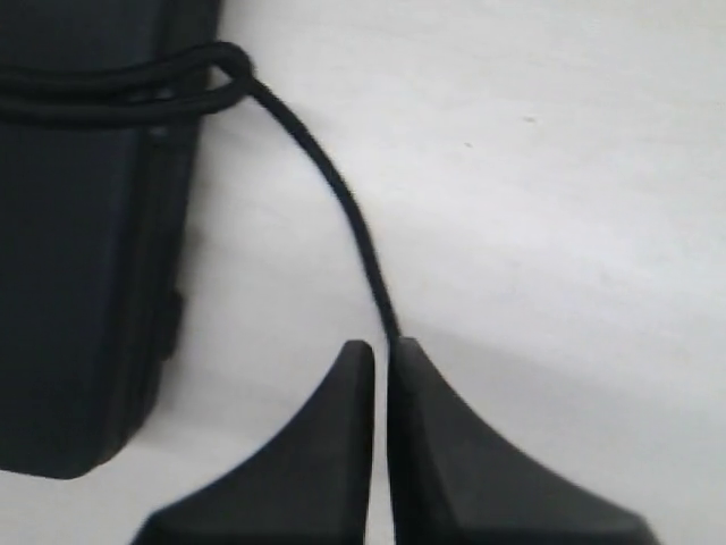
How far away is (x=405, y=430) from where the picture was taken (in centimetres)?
8.7

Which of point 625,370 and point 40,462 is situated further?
point 625,370

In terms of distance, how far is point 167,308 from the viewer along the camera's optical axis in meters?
0.228

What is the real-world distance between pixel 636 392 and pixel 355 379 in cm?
19.7

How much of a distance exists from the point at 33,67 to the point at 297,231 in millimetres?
112

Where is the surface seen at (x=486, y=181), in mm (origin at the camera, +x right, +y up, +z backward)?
(53, 30, -241)

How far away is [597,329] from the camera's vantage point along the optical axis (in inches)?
9.61

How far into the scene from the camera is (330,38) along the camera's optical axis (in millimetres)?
240

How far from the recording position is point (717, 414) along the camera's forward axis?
247 mm

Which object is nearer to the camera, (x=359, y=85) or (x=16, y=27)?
(x=16, y=27)

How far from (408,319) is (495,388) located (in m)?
0.049

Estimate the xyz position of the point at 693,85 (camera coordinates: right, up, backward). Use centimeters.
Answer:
(14.0, 6.9, -23.8)

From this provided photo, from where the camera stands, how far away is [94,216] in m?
0.187

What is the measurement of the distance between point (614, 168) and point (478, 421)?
7.51 inches

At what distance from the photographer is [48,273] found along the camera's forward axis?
18.8 centimetres

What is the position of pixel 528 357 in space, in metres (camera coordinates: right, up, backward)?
(0.073, -0.047, -0.245)

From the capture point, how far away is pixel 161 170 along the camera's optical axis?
0.196 m

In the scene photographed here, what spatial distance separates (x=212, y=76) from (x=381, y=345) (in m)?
0.136

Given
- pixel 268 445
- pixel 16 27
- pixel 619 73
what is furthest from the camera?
pixel 619 73

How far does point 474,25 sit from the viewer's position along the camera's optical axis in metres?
0.239

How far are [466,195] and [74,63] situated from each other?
15.5 centimetres

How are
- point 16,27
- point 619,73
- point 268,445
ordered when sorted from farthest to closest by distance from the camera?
point 619,73 → point 16,27 → point 268,445
